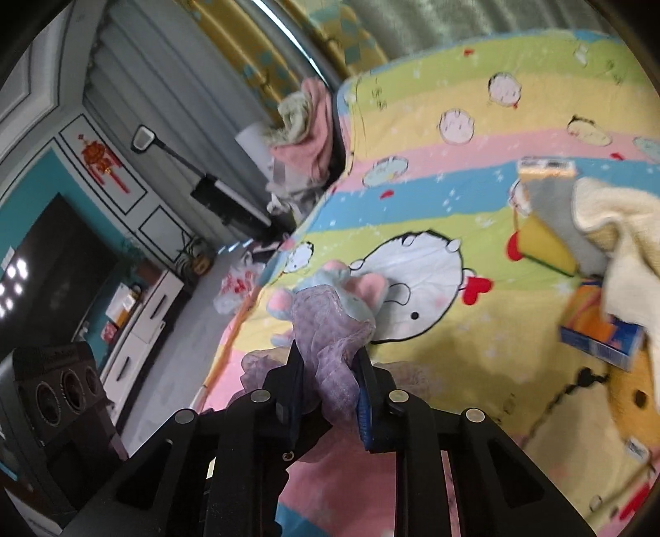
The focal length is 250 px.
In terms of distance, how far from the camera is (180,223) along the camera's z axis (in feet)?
6.56

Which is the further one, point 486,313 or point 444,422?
point 486,313

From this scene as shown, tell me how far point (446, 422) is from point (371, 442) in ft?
0.09

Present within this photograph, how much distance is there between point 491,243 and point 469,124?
0.31 metres

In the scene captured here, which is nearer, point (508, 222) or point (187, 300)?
point (508, 222)

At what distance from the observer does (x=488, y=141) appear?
1.118 feet

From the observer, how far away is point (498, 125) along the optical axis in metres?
0.33

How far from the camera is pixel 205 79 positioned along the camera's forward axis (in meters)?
0.87

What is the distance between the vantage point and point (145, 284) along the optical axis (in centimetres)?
170.8

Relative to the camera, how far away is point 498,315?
0.590ft

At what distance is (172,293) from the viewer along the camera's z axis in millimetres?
1761

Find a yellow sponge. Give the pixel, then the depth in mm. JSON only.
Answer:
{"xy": [540, 243], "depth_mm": 161}

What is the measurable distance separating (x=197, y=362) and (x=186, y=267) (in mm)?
996

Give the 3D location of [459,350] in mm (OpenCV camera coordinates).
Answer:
(109, 56, 185)

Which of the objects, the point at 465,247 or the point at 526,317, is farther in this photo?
the point at 465,247

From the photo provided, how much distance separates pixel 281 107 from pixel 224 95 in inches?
27.48

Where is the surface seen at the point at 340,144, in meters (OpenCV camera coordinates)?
(0.032, -0.346, 0.571)

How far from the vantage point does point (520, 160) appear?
10.46 inches
